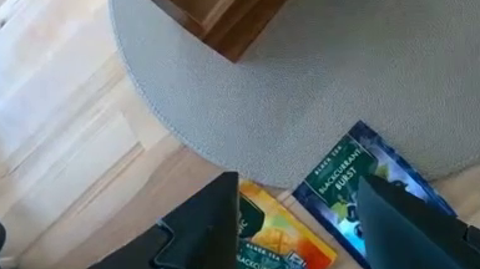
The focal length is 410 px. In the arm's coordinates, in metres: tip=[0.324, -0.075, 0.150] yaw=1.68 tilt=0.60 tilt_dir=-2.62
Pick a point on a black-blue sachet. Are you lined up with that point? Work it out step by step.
Black-blue sachet: at (343, 177)
Spot straight below the gripper: (350, 200)
Error right in the picture ≈ -0.003 m
Error up in the picture ≈ 0.014 m
Picture right, in the arm's axes = (cos(yaw), sin(yaw)) = (cos(1.68), sin(1.68)) = (-0.109, 0.994)
Picture up, in the arm's axes = (-sin(yaw), cos(yaw)) = (-0.994, -0.109)
Move = error right × picture right + error up × picture up = -0.003 × (-0.109, 0.994) + 0.014 × (-0.994, -0.109) = (-0.014, -0.005) m
Goal = tip + move = (0.324, -0.075) + (-0.014, -0.005) = (0.310, -0.080) m
Length of the move = √((-0.014)² + (-0.005)²) = 0.015 m
Lined up (within 0.02 m)? 0.015 < 0.02, so yes
